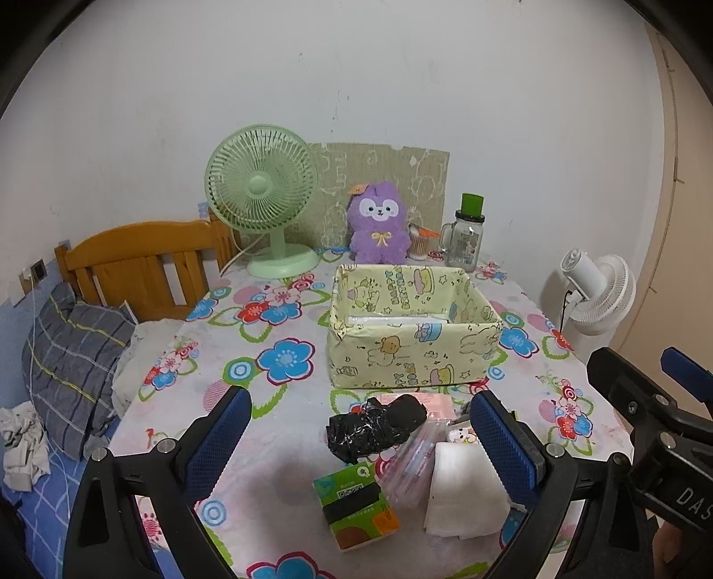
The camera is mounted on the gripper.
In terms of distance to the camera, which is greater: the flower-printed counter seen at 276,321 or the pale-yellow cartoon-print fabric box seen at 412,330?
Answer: flower-printed counter
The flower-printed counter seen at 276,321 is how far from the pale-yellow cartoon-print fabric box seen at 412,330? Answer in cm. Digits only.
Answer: 25.8
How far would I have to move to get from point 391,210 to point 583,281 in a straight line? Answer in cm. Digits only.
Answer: 61.3
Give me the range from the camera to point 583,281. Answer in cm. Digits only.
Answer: 61.1
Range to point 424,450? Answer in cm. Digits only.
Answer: 23.7
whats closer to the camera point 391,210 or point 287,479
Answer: point 287,479
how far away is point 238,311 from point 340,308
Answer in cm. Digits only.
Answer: 23.0
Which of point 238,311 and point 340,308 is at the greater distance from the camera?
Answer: point 238,311
